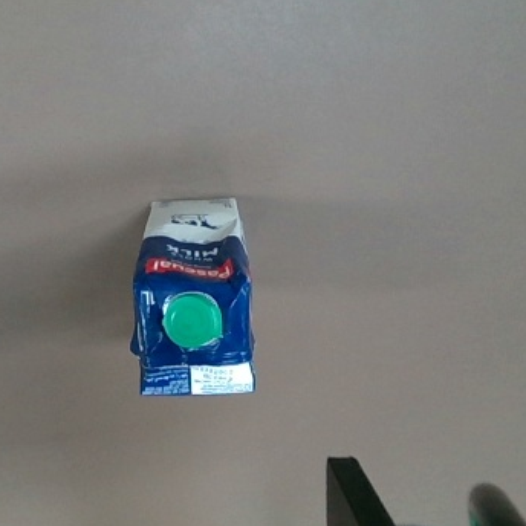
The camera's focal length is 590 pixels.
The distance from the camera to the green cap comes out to 13 inches.
